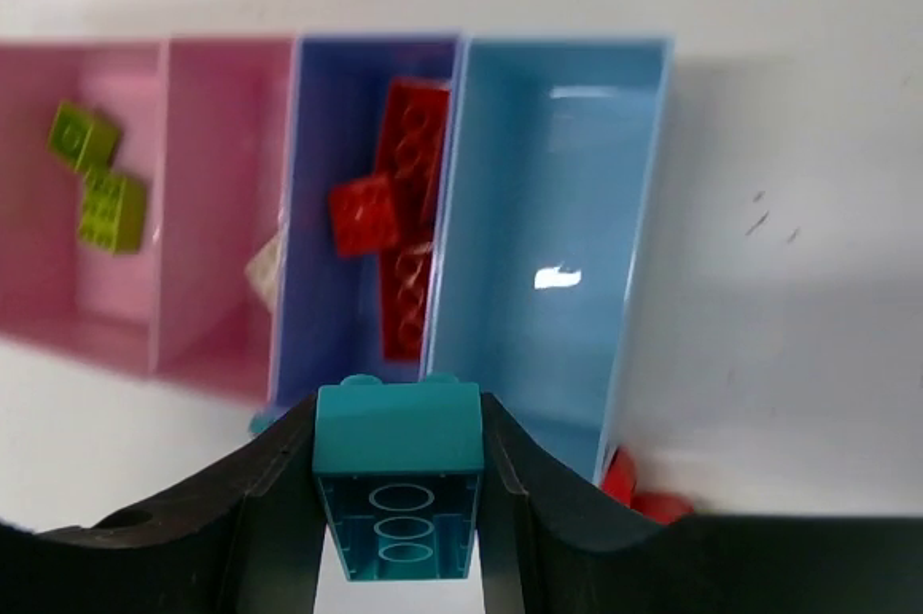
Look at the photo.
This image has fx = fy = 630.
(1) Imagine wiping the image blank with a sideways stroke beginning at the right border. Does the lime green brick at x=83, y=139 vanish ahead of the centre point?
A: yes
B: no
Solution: B
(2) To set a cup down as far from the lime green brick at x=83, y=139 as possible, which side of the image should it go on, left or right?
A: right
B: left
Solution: A
